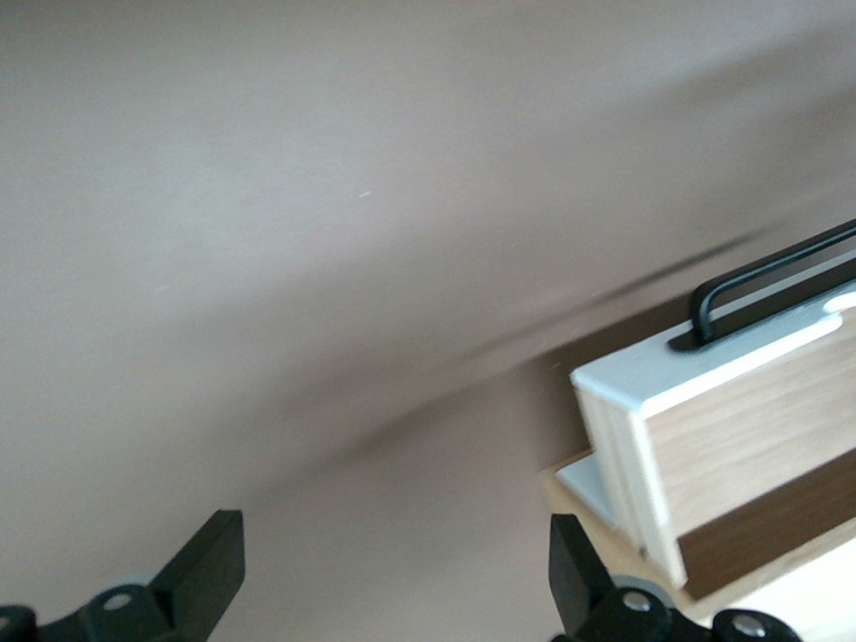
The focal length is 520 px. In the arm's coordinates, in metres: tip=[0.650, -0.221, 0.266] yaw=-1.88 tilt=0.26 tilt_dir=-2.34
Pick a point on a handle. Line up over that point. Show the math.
Handle: at (702, 297)
Going straight down, the gripper lands at: (340, 336)
Gap right in the picture ≈ 0.239 m
Gap up in the picture ≈ 0.038 m
Picture right, in the arm's axes = (cos(yaw), sin(yaw)) = (cos(-1.88), sin(-1.88)) = (-0.304, -0.953)
Picture up, in the arm's axes = (-sin(yaw), cos(yaw)) = (0.953, -0.304)
Move = gap right × picture right + gap up × picture up = 0.239 × (-0.304, -0.953) + 0.038 × (0.953, -0.304) = (-0.036, -0.239) m
Goal = tip + move = (0.650, -0.221) + (-0.036, -0.239) = (0.614, -0.460) m
Distance to move = √((-0.036)² + (-0.239)²) = 0.242 m
Already lined up (within 0.02 m)? 0.242 ≥ 0.02, so no
